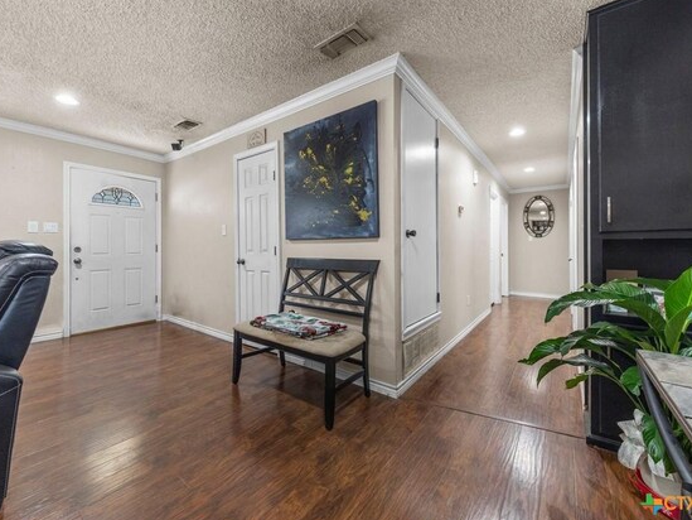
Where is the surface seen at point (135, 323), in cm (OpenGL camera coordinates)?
(-274, -83, -417)

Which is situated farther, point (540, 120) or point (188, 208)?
point (188, 208)

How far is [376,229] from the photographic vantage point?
89.9 inches

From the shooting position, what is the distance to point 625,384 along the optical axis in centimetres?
129

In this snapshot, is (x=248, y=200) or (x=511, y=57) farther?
(x=248, y=200)

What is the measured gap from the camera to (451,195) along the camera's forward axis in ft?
10.7

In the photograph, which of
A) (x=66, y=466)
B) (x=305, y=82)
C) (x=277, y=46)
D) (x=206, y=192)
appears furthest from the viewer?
(x=206, y=192)

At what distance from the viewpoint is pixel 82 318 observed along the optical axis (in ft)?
12.3

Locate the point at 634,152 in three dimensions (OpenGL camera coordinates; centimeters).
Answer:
(133, 50, -149)

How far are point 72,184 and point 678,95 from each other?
5120mm

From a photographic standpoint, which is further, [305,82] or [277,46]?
[305,82]

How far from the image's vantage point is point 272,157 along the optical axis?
2991 mm

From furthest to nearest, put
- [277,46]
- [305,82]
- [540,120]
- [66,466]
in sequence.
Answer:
1. [540,120]
2. [305,82]
3. [277,46]
4. [66,466]

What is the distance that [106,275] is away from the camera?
3.94 m

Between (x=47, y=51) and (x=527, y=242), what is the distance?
711cm

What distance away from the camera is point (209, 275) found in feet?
12.4

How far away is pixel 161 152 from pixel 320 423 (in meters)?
4.11

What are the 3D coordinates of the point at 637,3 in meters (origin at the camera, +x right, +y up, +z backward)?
(1.35, 1.18, -1.49)

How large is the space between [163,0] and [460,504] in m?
2.73

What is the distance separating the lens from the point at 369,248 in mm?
2354

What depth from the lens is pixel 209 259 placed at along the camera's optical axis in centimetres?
376

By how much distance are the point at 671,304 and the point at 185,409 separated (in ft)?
8.17

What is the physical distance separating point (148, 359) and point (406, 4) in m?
3.33
